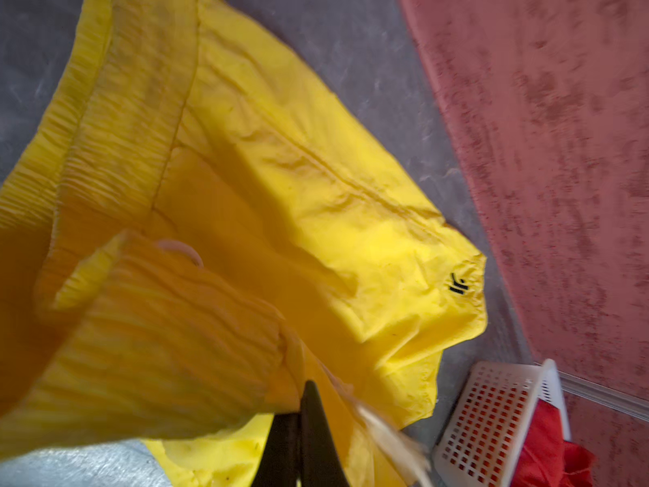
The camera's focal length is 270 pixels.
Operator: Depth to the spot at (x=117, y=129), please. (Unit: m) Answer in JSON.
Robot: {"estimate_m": 0.147}
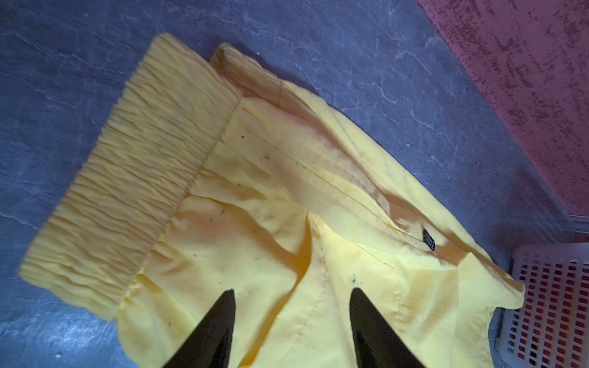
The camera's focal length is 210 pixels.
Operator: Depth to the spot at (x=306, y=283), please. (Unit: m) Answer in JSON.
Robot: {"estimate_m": 0.149}
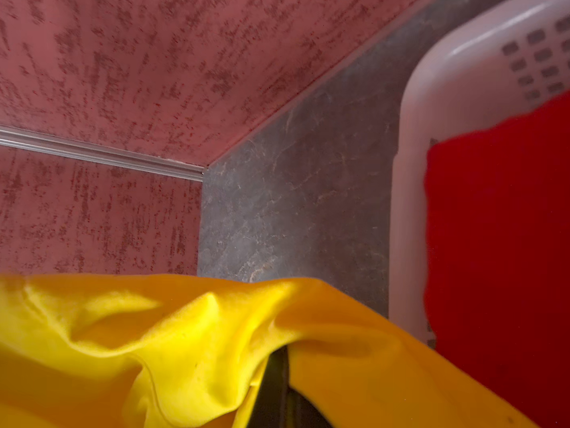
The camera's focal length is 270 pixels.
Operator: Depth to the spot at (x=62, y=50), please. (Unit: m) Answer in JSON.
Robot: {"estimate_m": 0.372}
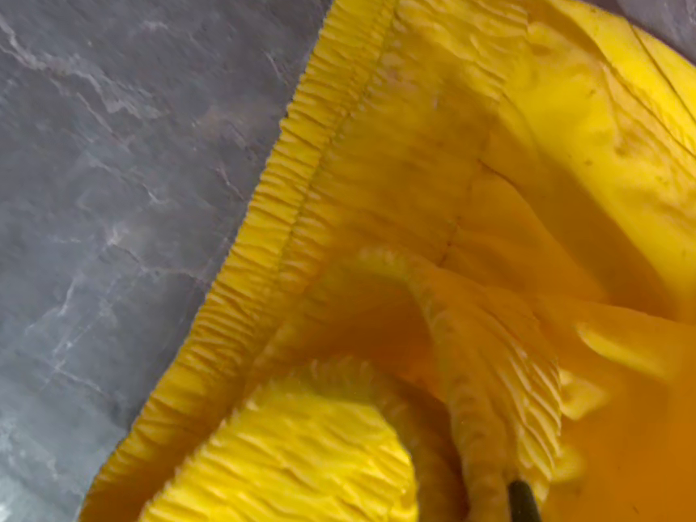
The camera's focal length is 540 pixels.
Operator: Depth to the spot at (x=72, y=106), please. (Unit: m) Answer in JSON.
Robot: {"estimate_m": 0.173}
